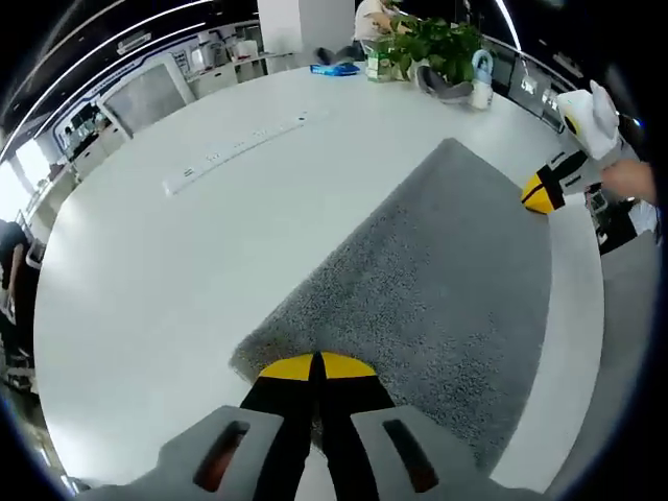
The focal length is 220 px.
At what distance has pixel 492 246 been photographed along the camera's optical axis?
5.86 inches

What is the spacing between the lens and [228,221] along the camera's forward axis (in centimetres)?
19.1

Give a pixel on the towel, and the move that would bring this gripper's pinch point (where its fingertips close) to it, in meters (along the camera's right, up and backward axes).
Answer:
(437, 283), offset (0.076, 0.031, -0.009)

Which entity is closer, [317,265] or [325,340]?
[325,340]

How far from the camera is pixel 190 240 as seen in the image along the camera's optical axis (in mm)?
181

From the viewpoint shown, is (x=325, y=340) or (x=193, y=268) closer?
(x=325, y=340)

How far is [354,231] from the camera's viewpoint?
0.555 feet

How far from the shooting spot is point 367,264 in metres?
0.143

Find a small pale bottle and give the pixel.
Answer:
(481,79)

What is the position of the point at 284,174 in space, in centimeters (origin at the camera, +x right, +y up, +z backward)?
(-4.7, 8.6, -22.7)

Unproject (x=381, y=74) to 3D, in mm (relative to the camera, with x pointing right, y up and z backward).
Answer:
(166, 549, -497)

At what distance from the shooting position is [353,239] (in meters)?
0.155

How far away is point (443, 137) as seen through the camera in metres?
0.290

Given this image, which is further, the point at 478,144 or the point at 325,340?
the point at 478,144

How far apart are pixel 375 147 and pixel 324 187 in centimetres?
10.6

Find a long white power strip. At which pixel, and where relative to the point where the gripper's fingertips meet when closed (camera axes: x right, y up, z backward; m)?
(234, 149), offset (-0.131, 0.200, -0.148)

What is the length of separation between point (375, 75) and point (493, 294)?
68.6 cm

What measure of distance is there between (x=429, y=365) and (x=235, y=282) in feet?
0.471

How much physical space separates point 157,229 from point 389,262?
24.1cm

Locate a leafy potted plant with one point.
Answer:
[433, 47]

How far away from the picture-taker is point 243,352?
11.8 centimetres
